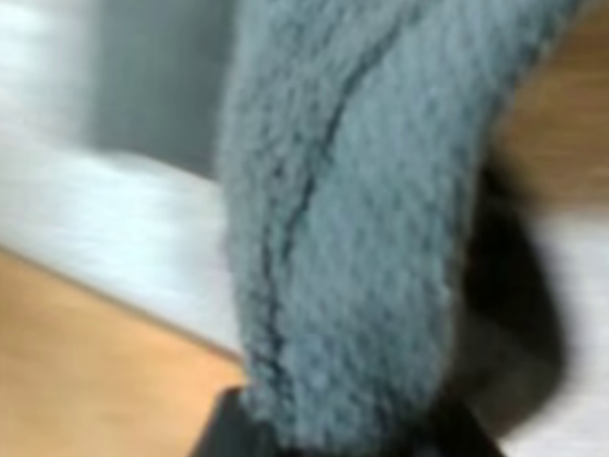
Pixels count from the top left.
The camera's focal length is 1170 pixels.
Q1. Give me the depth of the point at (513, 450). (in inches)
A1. approximately 12.8 inches

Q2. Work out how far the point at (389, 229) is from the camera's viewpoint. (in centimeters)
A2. approximately 10.5 centimeters

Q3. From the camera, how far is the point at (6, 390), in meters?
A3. approximately 0.477 meters

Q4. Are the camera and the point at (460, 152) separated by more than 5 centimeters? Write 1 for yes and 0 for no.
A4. 1

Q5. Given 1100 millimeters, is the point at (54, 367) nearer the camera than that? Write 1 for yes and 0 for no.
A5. 1

